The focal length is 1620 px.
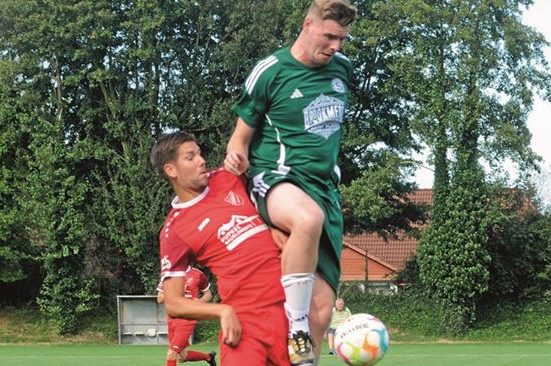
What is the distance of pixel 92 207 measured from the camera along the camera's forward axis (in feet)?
213

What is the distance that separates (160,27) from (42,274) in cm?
1151

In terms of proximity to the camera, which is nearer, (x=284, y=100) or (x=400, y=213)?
(x=284, y=100)

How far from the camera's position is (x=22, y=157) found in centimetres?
6551

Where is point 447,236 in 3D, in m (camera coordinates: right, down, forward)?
(6.34, 1.97, 59.71)

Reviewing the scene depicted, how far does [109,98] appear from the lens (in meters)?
65.8

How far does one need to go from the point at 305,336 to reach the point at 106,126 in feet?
189

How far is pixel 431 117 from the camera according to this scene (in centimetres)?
6300

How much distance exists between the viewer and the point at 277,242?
28.2 ft

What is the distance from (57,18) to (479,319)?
2051cm

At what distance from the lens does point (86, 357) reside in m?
41.5

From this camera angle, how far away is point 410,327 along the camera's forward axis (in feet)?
195

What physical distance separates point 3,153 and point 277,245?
58.0 metres

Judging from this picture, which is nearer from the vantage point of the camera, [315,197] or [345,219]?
[315,197]

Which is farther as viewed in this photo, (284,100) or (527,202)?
(527,202)

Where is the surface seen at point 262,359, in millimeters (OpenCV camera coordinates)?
(-66, 895, 8218)

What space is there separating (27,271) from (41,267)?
1308 millimetres

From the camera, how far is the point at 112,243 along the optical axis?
65.8 m

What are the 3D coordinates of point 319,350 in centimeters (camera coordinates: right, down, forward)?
(24, 91, 879)

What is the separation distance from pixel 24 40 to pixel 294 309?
57.8 metres

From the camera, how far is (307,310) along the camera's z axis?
8.29 meters
